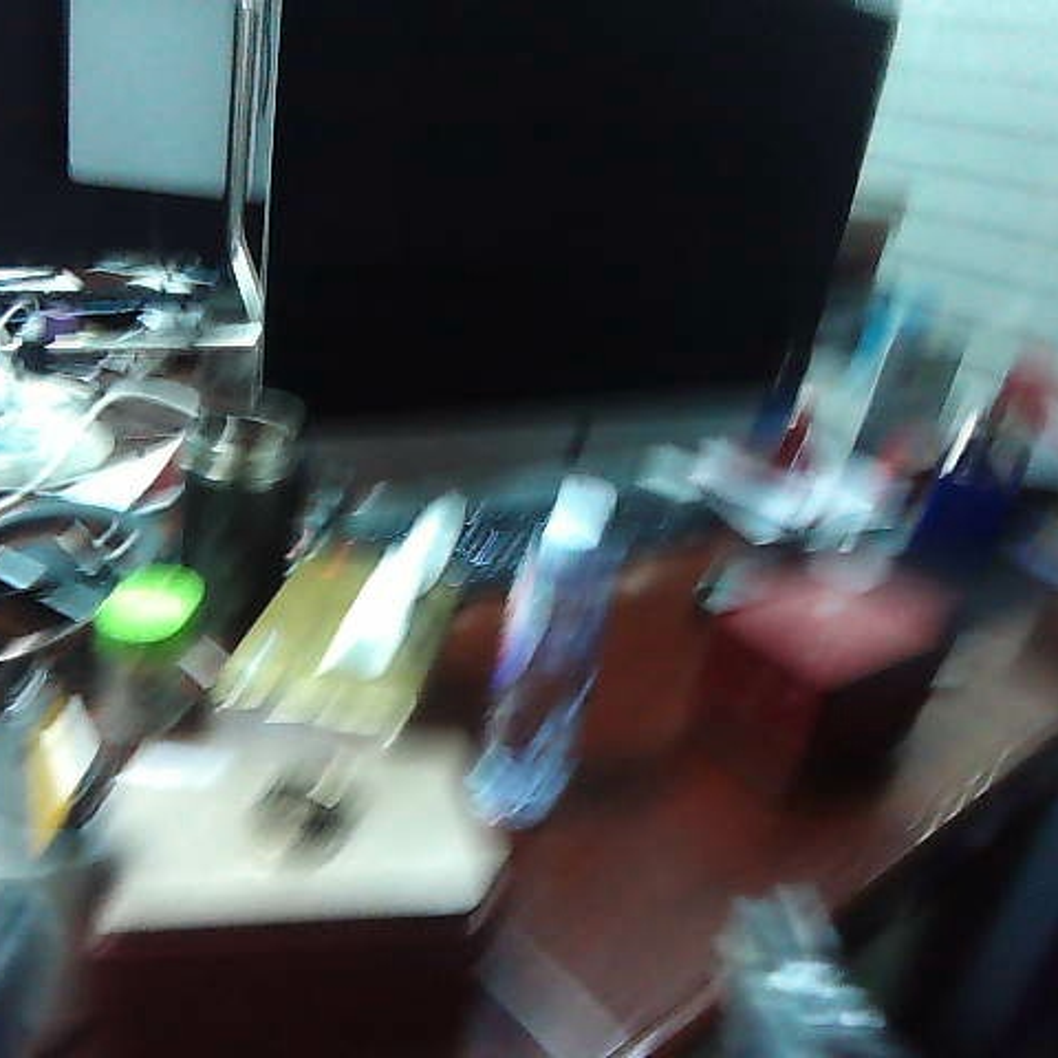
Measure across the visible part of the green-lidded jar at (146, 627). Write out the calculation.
True size: about 10.6 cm
Edges: (133, 740), (154, 565)
Apparent size = sqrt((154 - 133)^2 + (740 - 565)^2) = 176 px
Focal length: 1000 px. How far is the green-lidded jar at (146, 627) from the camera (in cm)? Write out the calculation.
Depth = focal length * true size / apparent size = 1000 * 10.6 / 176 = 60.2 cm
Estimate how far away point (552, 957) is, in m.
0.513
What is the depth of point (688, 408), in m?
1.009
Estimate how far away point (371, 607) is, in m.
0.551
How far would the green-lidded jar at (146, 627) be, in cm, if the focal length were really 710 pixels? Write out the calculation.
Depth = focal length * true size / apparent size = 710 * 10.6 / 176 = 42.8 cm
